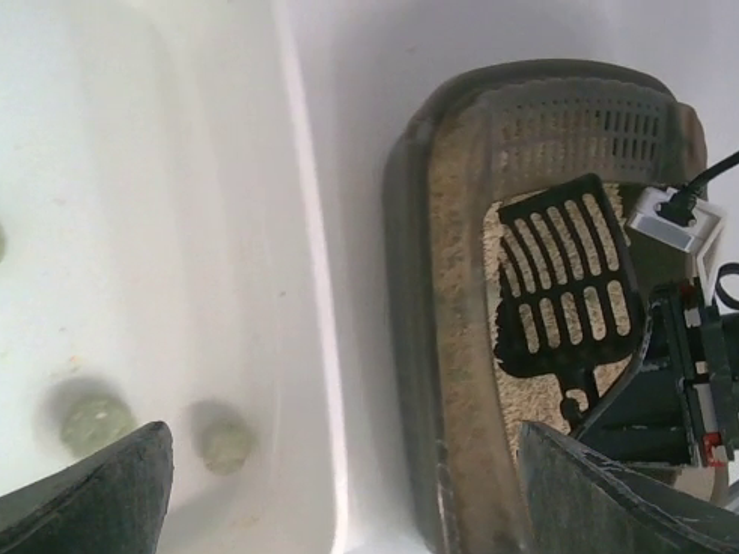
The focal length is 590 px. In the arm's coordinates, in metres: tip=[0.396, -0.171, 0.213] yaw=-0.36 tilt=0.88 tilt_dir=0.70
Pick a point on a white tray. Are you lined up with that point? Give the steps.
White tray: pixel (131, 136)
Spot straight below the gripper: (164, 355)
Offset right in the image ≈ -0.012 m
Offset up in the image ≈ 0.113 m
Image right, in the arm's axes = (cos(yaw), sin(yaw)) = (cos(-0.36), sin(-0.36)) = (0.936, -0.352)
Image up, in the arm's axes = (-sin(yaw), cos(yaw)) = (0.352, 0.936)
Move = offset right * image right + offset up * image up = -0.012 * (0.936, -0.352) + 0.113 * (0.352, 0.936) = (0.029, 0.110) m
Target = tip + move = (0.396, -0.171) + (0.029, 0.110) = (0.425, -0.061) m
Length of the move = sqrt(0.029^2 + 0.110^2) = 0.114 m
Lined up (within 0.02 m)? 0.114 >= 0.02, so no
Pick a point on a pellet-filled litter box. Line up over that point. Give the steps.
Pellet-filled litter box: pixel (509, 131)
Spot straight below the gripper: (164, 355)
Offset right in the image ≈ 0.180 m
Offset up in the image ≈ 0.121 m
Image right, in the arm's axes = (cos(yaw), sin(yaw)) = (cos(-0.36), sin(-0.36)) = (0.936, -0.352)
Image up, in the arm's axes = (-sin(yaw), cos(yaw)) = (0.352, 0.936)
Move = offset right * image right + offset up * image up = 0.180 * (0.936, -0.352) + 0.121 * (0.352, 0.936) = (0.211, 0.050) m
Target = tip + move = (0.396, -0.171) + (0.211, 0.050) = (0.607, -0.121) m
Length of the move = sqrt(0.211^2 + 0.050^2) = 0.217 m
Lined up already (within 0.02 m)? 0.217 >= 0.02, so no
